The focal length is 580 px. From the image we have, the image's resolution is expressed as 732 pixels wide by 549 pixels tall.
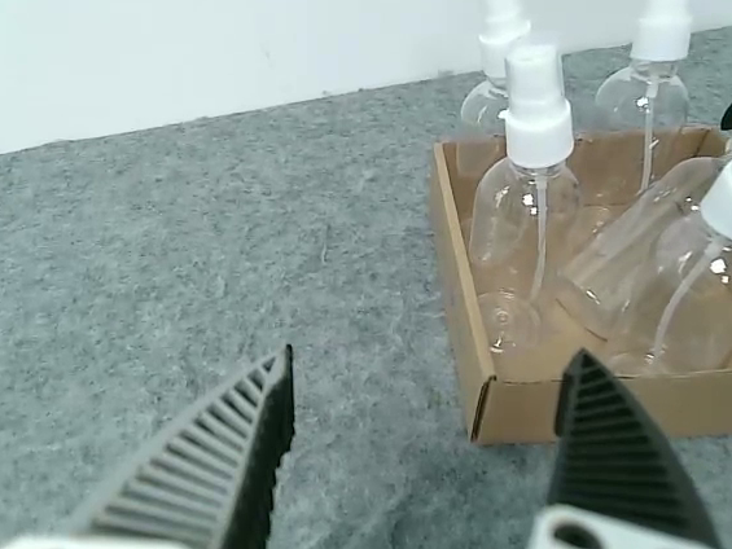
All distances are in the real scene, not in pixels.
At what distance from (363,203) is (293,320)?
0.12m

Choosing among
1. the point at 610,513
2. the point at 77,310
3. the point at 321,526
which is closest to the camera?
the point at 610,513

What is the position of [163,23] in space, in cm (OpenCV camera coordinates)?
(-17.3, -21.5, 49.8)

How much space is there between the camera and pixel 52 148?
509mm

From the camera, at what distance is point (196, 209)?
438 mm

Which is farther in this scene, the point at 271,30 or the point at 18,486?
the point at 271,30

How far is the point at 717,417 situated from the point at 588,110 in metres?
0.31

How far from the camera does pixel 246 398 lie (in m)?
0.11

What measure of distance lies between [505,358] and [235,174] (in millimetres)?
262

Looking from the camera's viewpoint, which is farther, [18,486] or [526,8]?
[526,8]

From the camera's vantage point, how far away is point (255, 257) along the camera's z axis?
39.8cm

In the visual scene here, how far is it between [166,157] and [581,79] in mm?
374

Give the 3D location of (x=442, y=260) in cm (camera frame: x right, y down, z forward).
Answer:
(4.5, -0.8, 34.7)

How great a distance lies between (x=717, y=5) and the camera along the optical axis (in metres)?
0.58

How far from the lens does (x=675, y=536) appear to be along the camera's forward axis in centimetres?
7.7

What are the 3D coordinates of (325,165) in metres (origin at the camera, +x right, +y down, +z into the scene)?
(-0.032, -0.088, 0.465)

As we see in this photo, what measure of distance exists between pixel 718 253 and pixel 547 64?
0.350 ft

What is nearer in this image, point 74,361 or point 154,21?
point 74,361

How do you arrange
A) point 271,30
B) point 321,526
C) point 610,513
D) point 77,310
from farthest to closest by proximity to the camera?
point 271,30, point 77,310, point 321,526, point 610,513

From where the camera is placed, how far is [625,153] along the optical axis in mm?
362

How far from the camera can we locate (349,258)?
1.280 feet

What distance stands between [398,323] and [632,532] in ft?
0.90

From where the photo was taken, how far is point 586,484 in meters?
0.09
